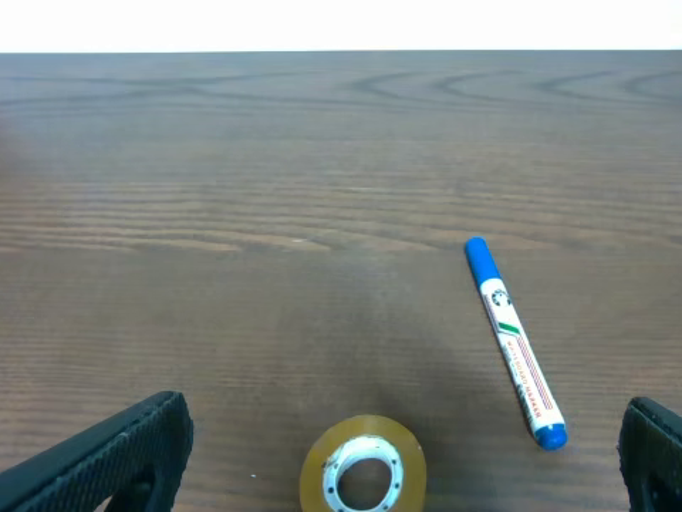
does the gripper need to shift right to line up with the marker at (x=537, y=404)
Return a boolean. True
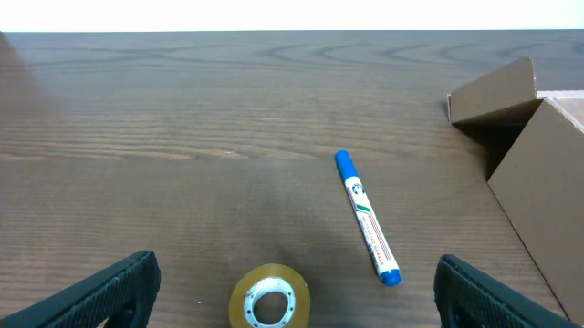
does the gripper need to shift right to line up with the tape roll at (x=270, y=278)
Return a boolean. False
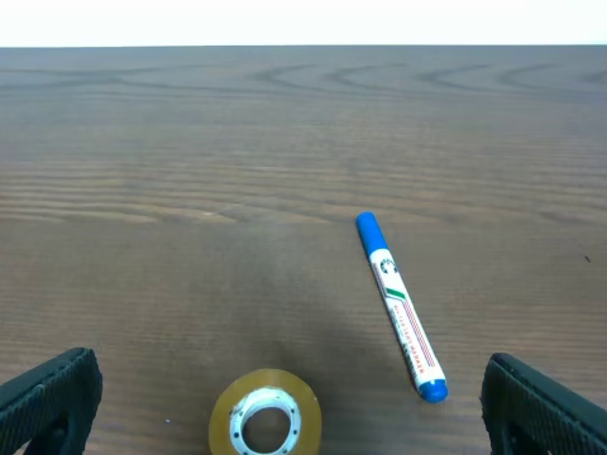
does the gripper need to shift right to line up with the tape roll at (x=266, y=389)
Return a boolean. False
